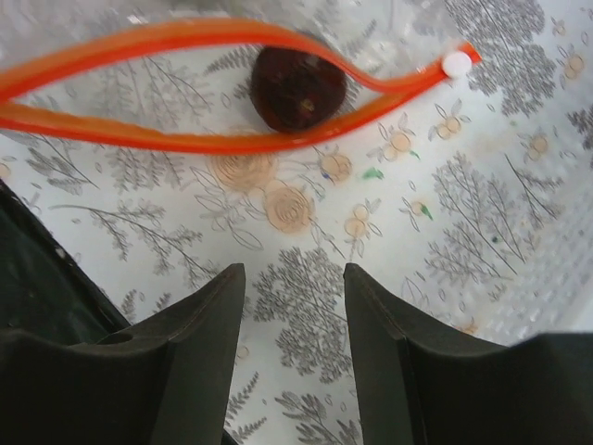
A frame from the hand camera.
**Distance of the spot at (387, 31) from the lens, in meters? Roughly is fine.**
The depth is 0.23 meters.

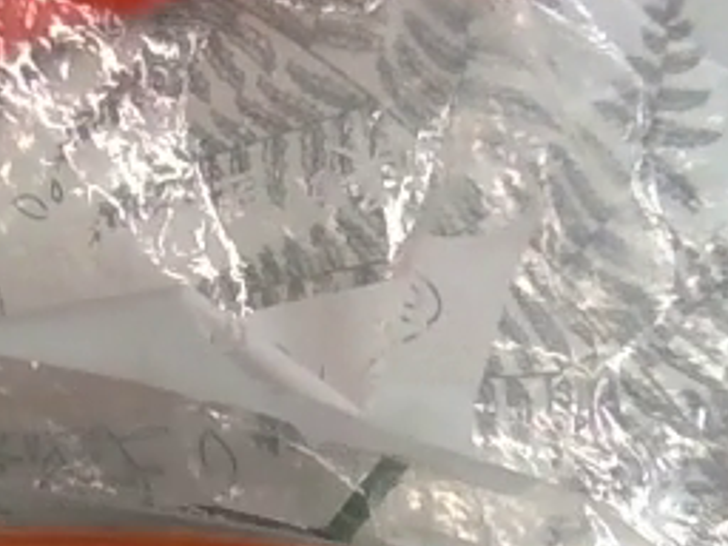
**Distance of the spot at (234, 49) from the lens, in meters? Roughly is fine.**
The depth is 0.17 meters.

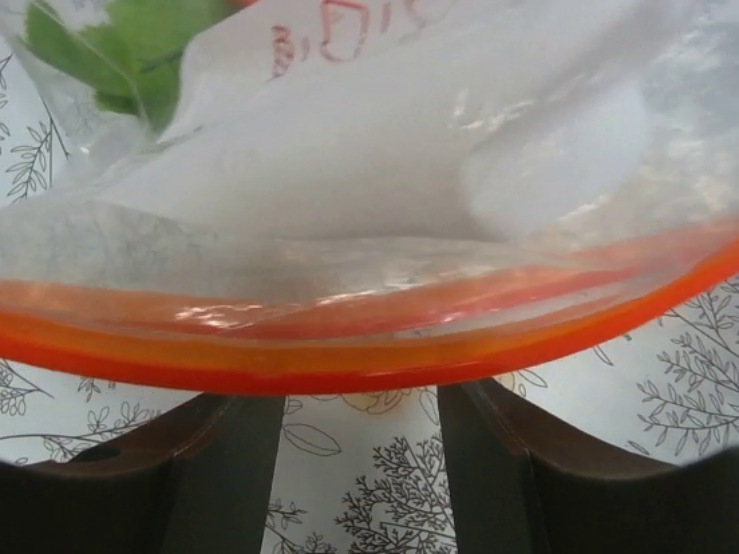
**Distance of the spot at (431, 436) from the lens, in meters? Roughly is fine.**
The depth is 0.18 meters.

